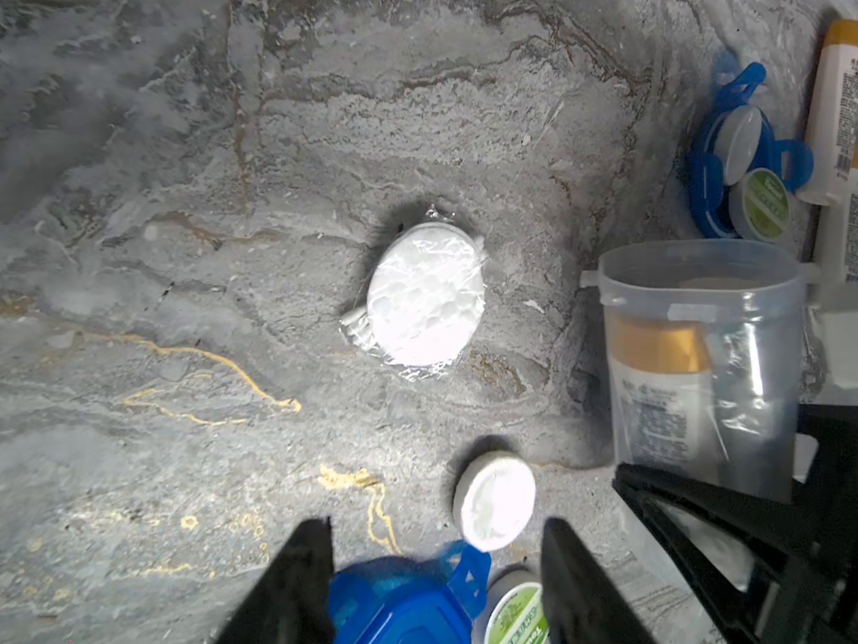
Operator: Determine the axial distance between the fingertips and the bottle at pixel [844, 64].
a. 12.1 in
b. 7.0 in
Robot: a
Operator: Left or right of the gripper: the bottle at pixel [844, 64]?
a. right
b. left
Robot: a
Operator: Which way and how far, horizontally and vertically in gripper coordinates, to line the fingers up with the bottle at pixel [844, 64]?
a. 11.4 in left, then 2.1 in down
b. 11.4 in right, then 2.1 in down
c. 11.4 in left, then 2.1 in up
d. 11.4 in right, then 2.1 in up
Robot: d
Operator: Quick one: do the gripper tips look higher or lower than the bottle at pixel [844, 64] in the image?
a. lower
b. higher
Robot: a
